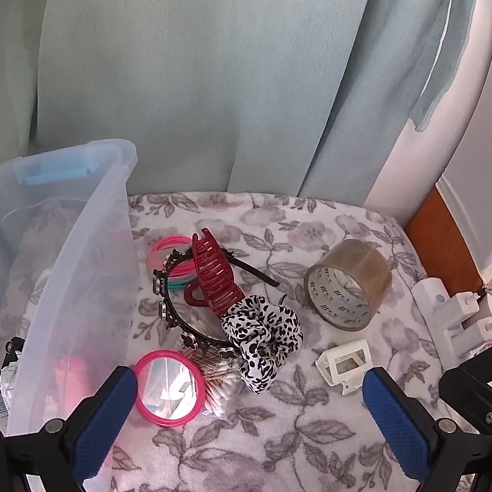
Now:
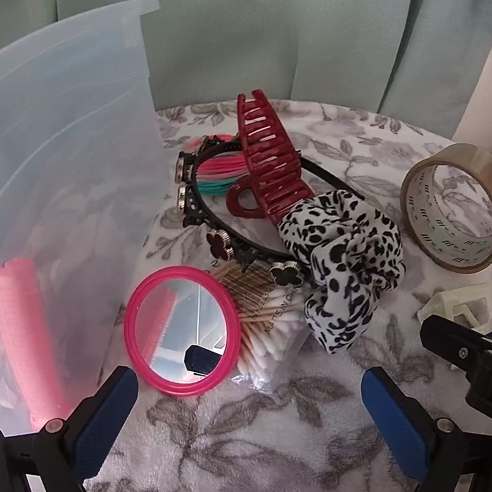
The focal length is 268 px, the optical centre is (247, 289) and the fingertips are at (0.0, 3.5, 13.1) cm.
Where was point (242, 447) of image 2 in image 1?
[213, 452]
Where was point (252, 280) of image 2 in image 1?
[208, 356]
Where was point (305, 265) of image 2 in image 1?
[238, 348]
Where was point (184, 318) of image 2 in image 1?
[169, 382]
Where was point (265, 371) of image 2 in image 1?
[221, 407]
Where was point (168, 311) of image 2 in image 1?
[158, 378]
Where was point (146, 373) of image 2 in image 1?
[149, 416]
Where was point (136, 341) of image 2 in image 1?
[140, 397]
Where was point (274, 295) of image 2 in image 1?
[222, 364]
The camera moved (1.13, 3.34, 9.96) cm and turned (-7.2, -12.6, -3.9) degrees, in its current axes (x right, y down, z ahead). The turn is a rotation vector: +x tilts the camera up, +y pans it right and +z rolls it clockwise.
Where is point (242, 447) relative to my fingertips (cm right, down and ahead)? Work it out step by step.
In image 1: (213, 452)
Lens distortion: too large to triangulate
Estimated depth ≈ 12.1 cm
Right of the camera ≈ -0.3 cm
Down from the camera ≈ 8.2 cm
Offset = (right, down, depth) − fingertips = (-0.3, 8.2, 12.1) − (0.0, 3.5, 13.1) = (-0.3, 4.7, -1.0) cm
Is that point where the fingertips would close? no
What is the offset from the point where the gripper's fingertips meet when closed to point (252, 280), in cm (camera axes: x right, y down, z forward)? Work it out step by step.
In image 1: (208, 356)
Lens distortion: small
With the camera's turn undone = (208, 356) rotated by (7.2, 12.6, 3.9) degrees = (264, 320)
Parallax in y = 320 − 280 = 40 px
Pixels from centre = 320 − 289 = 31 px
Depth = (focal length × move down − pixels from centre × move ahead) ÷ parallax = (268 × 3.34 − 31 × 9.96) ÷ 40 = (895.12 − 308.76) ÷ 40 = 586.36 ÷ 40 = 14.7 cm
Right of the camera = (x − centre x) × depth ÷ focal length = (252 − 247) × 14.7 ÷ 268 = 0.3 cm
Down from the camera = (y − centre y) × depth ÷ focal length = (280 − 289) × 14.7 ÷ 268 = -0.5 cm
Offset = (right, down, depth) − fingertips = (0.3, -0.5, 14.7) − (0.0, 3.5, 13.1) = (0.3, -4.0, 1.6) cm
Is that point where the fingertips would close? no
